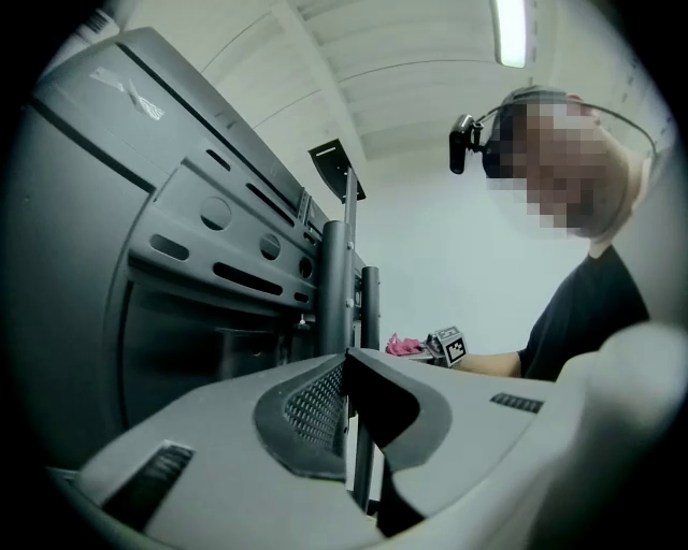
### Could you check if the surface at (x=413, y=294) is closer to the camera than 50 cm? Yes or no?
No.

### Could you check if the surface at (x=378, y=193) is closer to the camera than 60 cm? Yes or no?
No.

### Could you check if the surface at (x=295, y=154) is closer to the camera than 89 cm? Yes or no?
No.

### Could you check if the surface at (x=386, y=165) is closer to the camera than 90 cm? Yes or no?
No.

